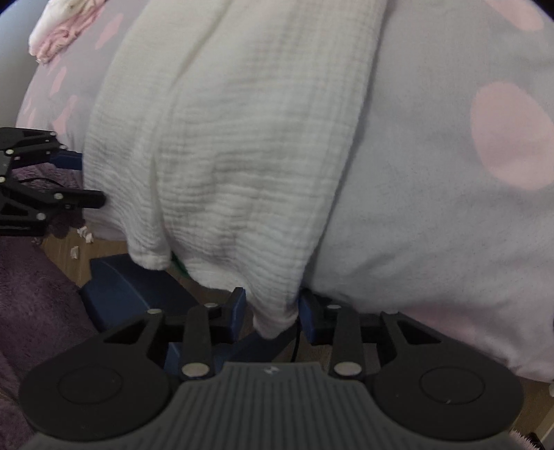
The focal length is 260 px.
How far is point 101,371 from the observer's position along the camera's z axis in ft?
0.154

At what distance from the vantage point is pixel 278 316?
141 millimetres

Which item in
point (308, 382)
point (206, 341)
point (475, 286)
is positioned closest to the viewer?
point (308, 382)

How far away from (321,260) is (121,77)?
215mm

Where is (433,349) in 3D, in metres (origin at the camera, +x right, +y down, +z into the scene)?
(0.045, 0.032, 0.057)

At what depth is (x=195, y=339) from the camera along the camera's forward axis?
0.072 meters

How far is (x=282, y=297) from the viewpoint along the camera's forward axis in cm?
13.1

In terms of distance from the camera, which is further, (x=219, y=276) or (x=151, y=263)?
(x=151, y=263)

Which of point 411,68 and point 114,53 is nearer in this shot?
point 411,68

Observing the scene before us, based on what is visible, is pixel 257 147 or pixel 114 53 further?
pixel 114 53

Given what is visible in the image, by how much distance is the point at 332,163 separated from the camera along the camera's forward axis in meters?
0.115

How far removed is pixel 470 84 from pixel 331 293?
151mm

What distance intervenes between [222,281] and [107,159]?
5.66 inches

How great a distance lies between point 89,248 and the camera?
3.462 ft

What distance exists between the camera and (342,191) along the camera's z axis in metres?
0.127

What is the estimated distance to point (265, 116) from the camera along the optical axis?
0.115 meters

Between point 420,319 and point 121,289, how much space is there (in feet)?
0.831

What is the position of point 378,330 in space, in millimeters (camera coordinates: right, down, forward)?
(38, 35, 85)

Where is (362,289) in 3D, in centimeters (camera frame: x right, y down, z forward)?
(4.6, 2.9, 12.8)

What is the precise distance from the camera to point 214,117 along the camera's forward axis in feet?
0.410

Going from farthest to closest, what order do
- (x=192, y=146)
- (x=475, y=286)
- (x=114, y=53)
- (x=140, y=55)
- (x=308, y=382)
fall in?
(x=114, y=53), (x=140, y=55), (x=192, y=146), (x=475, y=286), (x=308, y=382)

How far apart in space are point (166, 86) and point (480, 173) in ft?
0.646
